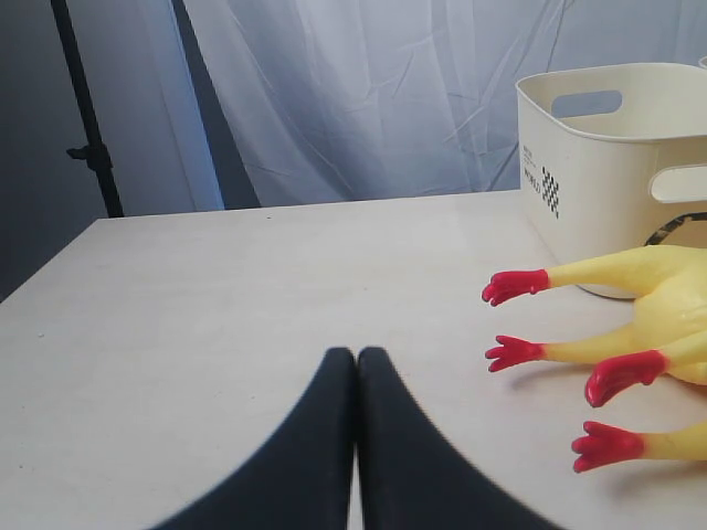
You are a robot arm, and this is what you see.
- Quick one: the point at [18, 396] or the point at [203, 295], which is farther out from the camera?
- It's the point at [203, 295].
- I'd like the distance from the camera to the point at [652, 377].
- Roughly 271 millimetres.
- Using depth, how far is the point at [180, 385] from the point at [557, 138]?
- Roughly 358 millimetres in a straight line.
